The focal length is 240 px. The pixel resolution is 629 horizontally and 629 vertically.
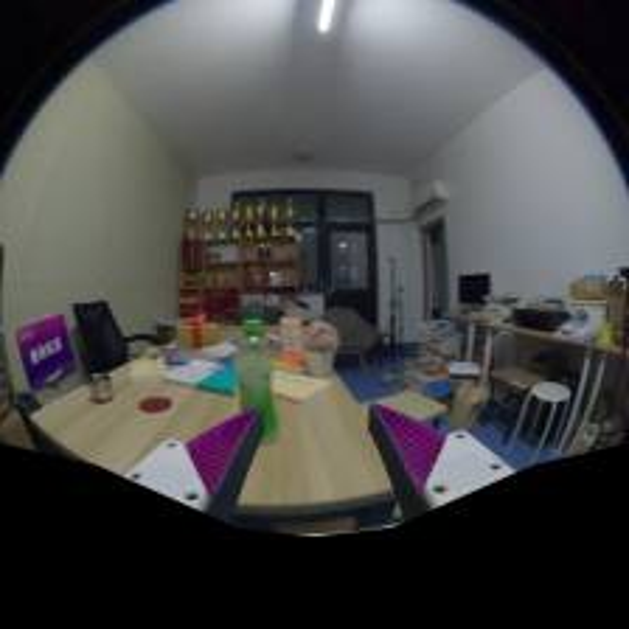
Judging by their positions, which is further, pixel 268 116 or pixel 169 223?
pixel 169 223

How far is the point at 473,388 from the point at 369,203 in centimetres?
340.0

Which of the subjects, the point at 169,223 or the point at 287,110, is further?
the point at 169,223

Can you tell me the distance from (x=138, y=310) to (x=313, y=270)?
2602 mm

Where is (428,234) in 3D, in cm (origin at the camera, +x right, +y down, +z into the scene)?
(198.3, -139.2, 386.5)

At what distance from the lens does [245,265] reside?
3451mm

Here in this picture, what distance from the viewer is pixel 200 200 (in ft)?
11.20

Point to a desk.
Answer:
(537, 332)

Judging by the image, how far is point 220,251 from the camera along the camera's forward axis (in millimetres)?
3402

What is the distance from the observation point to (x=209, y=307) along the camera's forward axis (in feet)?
10.58

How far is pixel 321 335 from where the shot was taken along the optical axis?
0.71 m

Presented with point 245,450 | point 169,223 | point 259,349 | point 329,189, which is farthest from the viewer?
point 329,189

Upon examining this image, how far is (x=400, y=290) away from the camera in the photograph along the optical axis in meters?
3.99

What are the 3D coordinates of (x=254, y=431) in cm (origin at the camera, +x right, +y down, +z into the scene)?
(-3.4, 6.5, 12.1)

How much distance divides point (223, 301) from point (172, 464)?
339.5 cm

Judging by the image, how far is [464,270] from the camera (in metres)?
2.66

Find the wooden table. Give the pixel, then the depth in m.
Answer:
[304, 439], 0.380 m

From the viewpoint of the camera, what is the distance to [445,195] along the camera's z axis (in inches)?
108.24

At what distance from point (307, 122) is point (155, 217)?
215.7 centimetres
